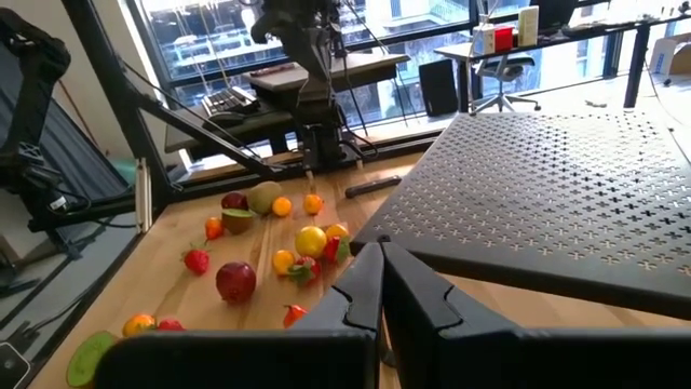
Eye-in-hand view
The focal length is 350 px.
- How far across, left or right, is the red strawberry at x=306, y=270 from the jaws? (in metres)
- For the red strawberry at x=306, y=270: 0.068 metres to the left.
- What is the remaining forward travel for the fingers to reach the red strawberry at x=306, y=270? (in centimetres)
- Around 26.6 centimetres forward.
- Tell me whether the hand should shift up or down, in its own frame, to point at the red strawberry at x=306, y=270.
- To aim directly at the red strawberry at x=306, y=270, the end effector must shift, in its own frame, down.
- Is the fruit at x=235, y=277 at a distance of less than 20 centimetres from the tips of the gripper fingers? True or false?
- False.
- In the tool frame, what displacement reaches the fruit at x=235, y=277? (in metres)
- In the end effector's own frame, reaching the fruit at x=235, y=277 takes a move of 0.149 metres to the left, 0.176 metres down and 0.252 metres forward.
